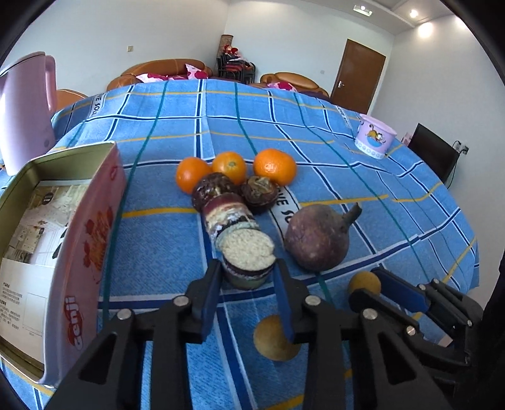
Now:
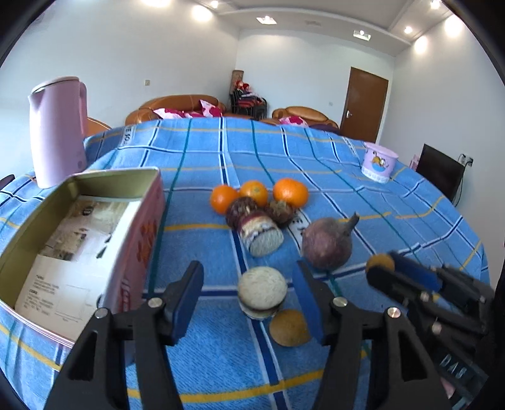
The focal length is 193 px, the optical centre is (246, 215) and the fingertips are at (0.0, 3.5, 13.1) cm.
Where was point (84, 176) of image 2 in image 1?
[41, 160]
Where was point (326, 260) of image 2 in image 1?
[316, 261]
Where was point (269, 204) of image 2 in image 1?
[248, 181]
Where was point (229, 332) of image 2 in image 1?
[194, 354]
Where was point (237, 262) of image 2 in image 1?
[205, 261]
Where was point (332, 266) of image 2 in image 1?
[324, 268]
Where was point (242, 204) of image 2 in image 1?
[211, 184]
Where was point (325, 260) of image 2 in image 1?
[316, 262]
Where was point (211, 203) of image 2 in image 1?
[176, 181]
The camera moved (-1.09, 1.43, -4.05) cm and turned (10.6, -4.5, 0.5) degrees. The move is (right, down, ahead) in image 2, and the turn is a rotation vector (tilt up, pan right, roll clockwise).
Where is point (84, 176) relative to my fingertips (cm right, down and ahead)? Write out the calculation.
In image 1: (41, 160)
Lens distortion: too large to triangulate
Estimated depth: about 18.7 cm
Right of the camera: about -21.9 cm
Down from the camera: about -5.3 cm
Offset = (right, down, depth) - fingertips = (-21.9, -5.3, 18.7) - (0.0, 3.5, 13.1) = (-21.9, -8.8, 5.6) cm
Between the fingers? no
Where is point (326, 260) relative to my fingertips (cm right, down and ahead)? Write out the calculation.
In image 1: (316, 261)
Lens distortion: small
With the camera's turn undone = (316, 261) rotated by (-10.6, 4.5, -0.5) degrees = (340, 303)
Disparity in y = 303 - 260 = 43 px
Pixels from centre = 303 - 215 = 88 px
Depth = (focal length * move down - pixels from centre * move ahead) / disparity = (193 * 1.43 - 88 * (-4.05)) / 43 = (275.99 - (-356.4)) / 43 = 632.39 / 43 = 14.7 cm
Right of the camera: about 6.6 cm
Down from the camera: about 3.7 cm
Offset = (right, down, depth) - fingertips = (6.6, 3.7, 14.7) - (0.0, 3.5, 13.1) = (6.6, 0.2, 1.6) cm
Between the fingers? no
